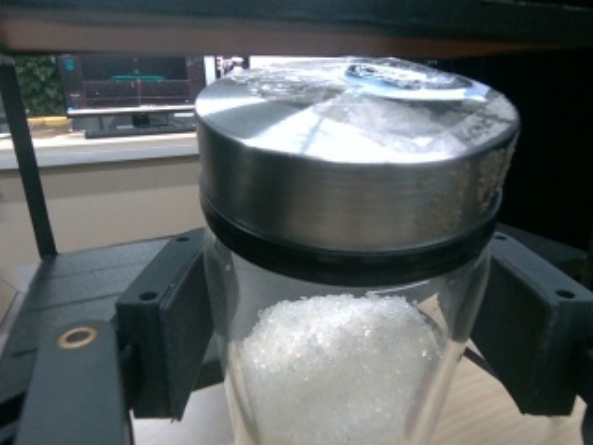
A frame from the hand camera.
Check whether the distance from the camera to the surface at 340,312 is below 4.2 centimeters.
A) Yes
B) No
B)

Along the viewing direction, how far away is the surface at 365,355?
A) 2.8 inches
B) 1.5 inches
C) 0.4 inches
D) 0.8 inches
A)

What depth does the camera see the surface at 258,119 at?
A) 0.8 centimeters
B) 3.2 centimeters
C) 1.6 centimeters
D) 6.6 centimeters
D)

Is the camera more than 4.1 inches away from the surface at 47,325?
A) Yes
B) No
A)

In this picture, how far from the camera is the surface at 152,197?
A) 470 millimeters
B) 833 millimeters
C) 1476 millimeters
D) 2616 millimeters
C)

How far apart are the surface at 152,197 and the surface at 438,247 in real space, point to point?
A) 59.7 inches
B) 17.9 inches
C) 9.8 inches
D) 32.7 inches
A)

